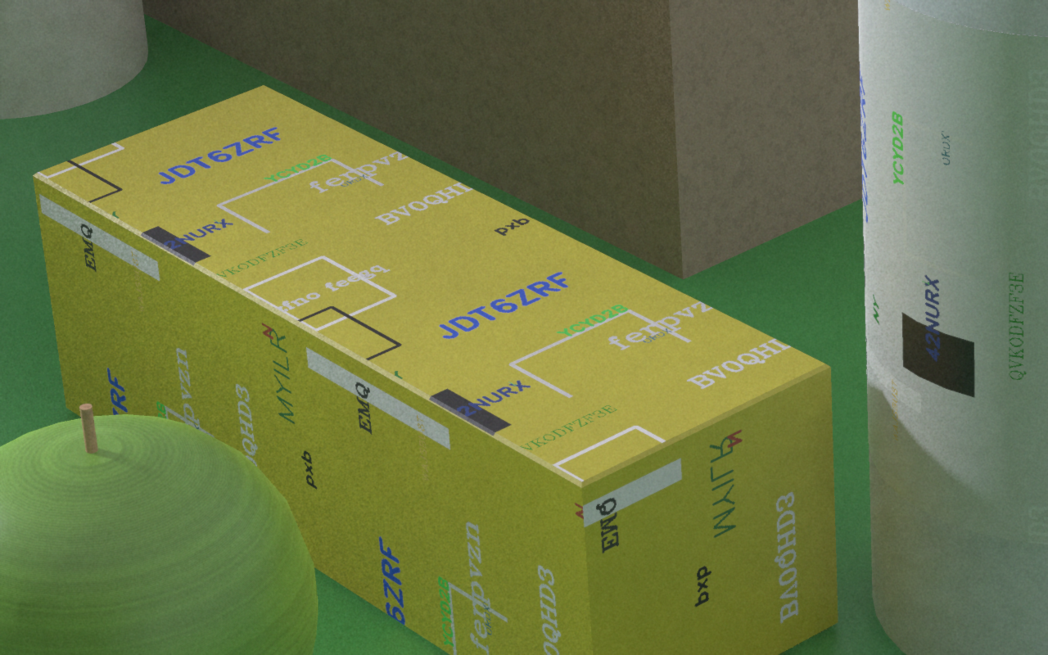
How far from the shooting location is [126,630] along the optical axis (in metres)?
0.719

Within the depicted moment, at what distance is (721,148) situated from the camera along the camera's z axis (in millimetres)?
947

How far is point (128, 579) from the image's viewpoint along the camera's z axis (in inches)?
28.35

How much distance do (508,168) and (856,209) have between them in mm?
96

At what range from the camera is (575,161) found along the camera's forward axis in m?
0.974

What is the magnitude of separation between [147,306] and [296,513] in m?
0.064

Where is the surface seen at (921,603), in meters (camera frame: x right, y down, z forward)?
(0.085, 0.059, 0.784)

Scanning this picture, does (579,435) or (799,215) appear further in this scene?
(799,215)

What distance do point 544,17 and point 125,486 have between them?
0.889 ft

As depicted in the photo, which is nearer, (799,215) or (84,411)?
(84,411)

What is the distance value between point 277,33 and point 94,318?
0.682 ft

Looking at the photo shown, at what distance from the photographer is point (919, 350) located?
0.753 meters

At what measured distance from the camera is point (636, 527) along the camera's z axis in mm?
754

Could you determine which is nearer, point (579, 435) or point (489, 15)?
point (579, 435)

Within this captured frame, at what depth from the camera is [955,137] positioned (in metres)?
0.722

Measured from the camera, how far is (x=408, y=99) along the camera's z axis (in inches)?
40.50

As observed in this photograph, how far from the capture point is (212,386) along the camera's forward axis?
84.9cm

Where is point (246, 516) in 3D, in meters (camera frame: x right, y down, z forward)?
(-0.056, 0.038, 0.739)

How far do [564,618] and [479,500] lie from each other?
0.032 meters

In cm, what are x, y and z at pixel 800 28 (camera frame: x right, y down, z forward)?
(7.2, -7.8, 95.1)

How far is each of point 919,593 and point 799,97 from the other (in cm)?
21.2
